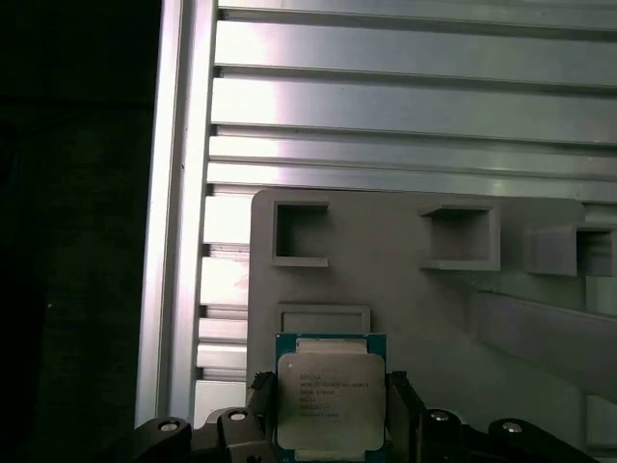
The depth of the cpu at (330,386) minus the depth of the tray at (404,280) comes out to -9.3 centimeters.
